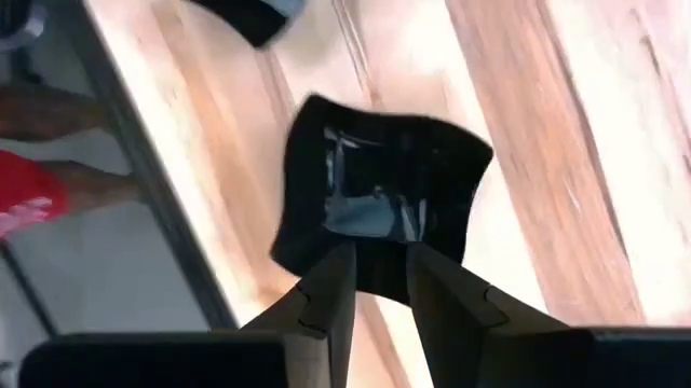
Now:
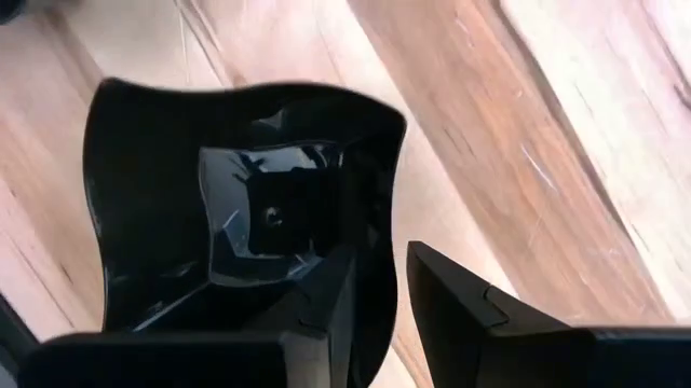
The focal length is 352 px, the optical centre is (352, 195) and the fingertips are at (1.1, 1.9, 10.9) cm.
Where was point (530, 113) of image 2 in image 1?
[575, 157]
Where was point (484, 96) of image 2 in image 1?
[545, 138]
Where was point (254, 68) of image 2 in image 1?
[388, 90]
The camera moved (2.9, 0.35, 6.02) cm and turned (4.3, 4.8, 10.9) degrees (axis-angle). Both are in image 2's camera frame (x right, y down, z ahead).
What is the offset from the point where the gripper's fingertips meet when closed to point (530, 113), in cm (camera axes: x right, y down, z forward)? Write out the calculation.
In image 1: (575, 157)
Lens distortion: small
Without the rotation = (575, 157) rotated by (-4.3, -4.8, -10.9) degrees = (526, 148)
Parallax in y = 148 - 113 = 35 px
Pixels from centre = 148 - 195 = -47 px
Depth = (focal length * move down - pixels from centre * move ahead) / parallax = (352 * 0.35 - (-47) * 6.02) / 35 = (123.2 - (-282.94)) / 35 = 406.14 / 35 = 11.6 cm
Right of the camera = (x - centre x) * depth / focal length = (530 - 352) * 11.6 / 352 = 5.9 cm
Down from the camera = (y - centre y) * depth / focal length = (113 - 195) * 11.6 / 352 = -2.7 cm
From the fingertips = (right, down, depth) - fingertips = (5.9, -2.7, 11.6) - (1.1, 1.9, 10.9) = (4.8, -4.6, 0.7) cm
Would the fingertips close on that exact spot? no
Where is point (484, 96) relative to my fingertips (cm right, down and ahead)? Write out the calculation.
In image 1: (545, 138)
Lens distortion: small
Without the rotation = (545, 138) rotated by (-4.3, -4.8, -10.9) degrees = (495, 136)
Parallax in y = 136 - 96 = 40 px
Pixels from centre = 136 - 195 = -59 px
Depth = (focal length * move down - pixels from centre * move ahead) / parallax = (352 * 0.35 - (-59) * 6.02) / 40 = (123.2 - (-355.18)) / 40 = 478.38 / 40 = 12.0 cm
Right of the camera = (x - centre x) * depth / focal length = (484 - 352) * 12.0 / 352 = 4.5 cm
Down from the camera = (y - centre y) * depth / focal length = (96 - 195) * 12.0 / 352 = -3.4 cm
From the fingertips = (right, down, depth) - fingertips = (4.5, -3.4, 12.0) - (1.1, 1.9, 10.9) = (3.4, -5.3, 1.1) cm
Would the fingertips close on that exact spot? no
